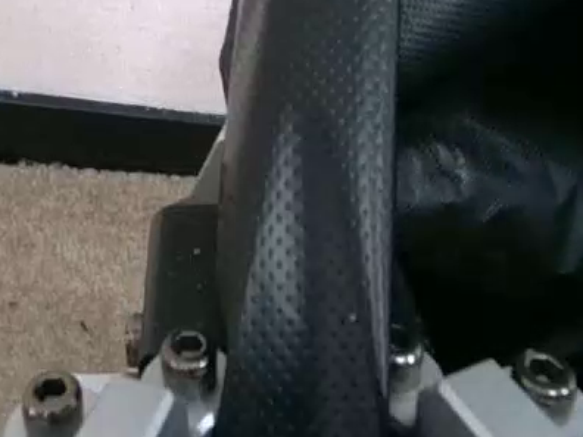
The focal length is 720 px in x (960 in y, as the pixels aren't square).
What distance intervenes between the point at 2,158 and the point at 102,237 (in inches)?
4.05

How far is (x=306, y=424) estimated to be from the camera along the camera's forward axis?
10.5 cm

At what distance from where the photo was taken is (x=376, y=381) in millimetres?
106

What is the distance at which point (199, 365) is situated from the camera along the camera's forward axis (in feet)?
0.349

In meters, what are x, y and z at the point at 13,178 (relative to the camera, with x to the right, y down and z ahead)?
(-0.234, -0.025, 0.582)

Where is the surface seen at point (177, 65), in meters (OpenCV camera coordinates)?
(-0.095, -0.095, 0.583)

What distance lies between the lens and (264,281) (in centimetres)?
10.8

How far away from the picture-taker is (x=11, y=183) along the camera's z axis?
22.80 inches

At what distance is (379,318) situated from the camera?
0.349 ft

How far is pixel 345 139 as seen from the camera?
11.0cm

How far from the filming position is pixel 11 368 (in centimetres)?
49.6

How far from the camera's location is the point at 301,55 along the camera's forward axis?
114 mm

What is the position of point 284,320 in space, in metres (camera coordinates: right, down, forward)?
(-0.001, 0.011, 0.108)
